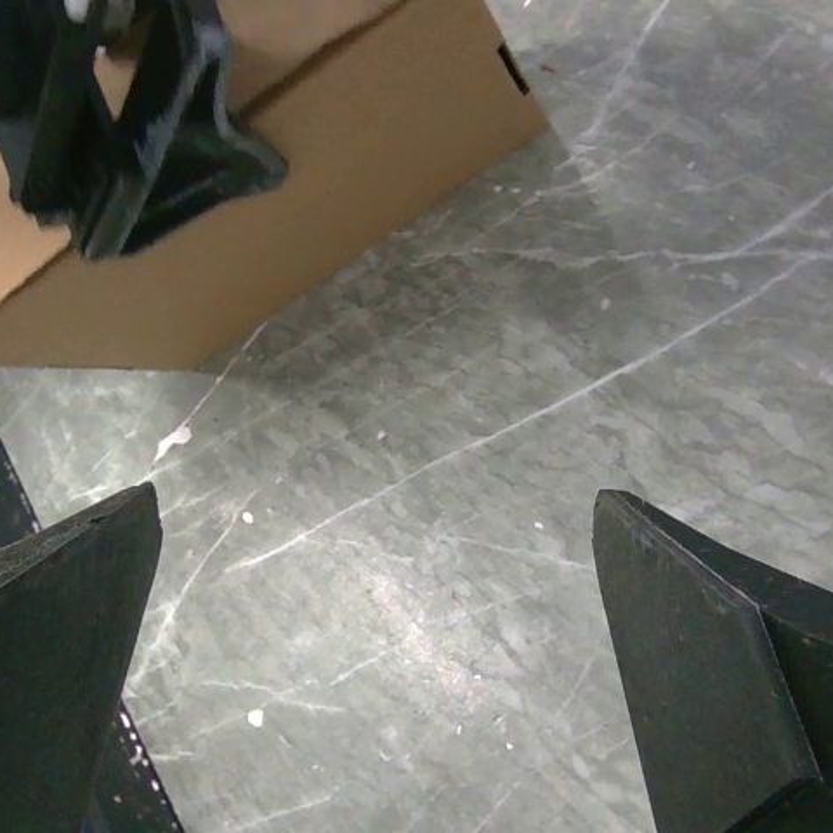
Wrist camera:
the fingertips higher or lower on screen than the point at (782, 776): Higher.
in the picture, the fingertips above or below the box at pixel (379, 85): Below.
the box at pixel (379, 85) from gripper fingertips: 19.5 cm.
